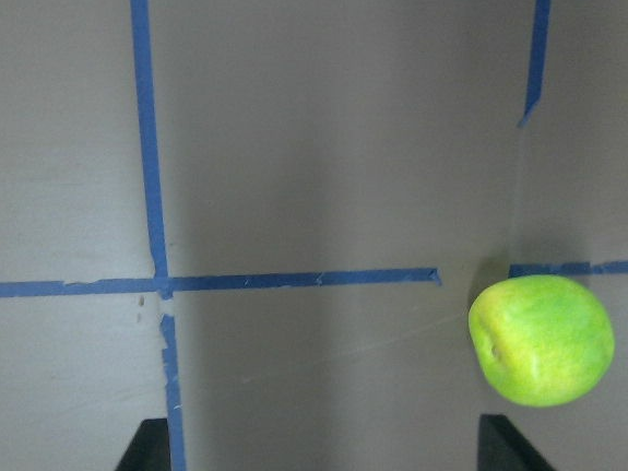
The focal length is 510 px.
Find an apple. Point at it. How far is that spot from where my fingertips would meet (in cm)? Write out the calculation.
Where the fingertips would meet: at (320, 427), depth ≈ 16.0 cm
Apple: at (542, 333), depth ≈ 29.4 cm
Forward = object depth - fingertip depth = 29.4 - 16.0 = 13.4 cm
Right of the fingertips ≈ 13.9 cm
Down from the fingertips ≈ -0.6 cm
Distance = √(forward² + right² + down²) = √(13.4² + 13.9² + (-0.6)²) = 19.3 cm
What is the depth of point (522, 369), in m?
0.299
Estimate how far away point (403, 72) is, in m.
0.300
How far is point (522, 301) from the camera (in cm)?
30.4
